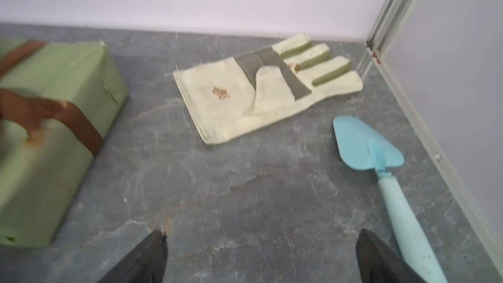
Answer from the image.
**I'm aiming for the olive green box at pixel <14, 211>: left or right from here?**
left

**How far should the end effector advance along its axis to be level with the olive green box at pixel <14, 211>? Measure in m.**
~0.044 metres

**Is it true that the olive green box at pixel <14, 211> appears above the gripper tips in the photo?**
yes

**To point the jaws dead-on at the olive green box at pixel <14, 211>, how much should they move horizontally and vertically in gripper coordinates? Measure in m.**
left by 0.167 metres, then down by 0.032 metres

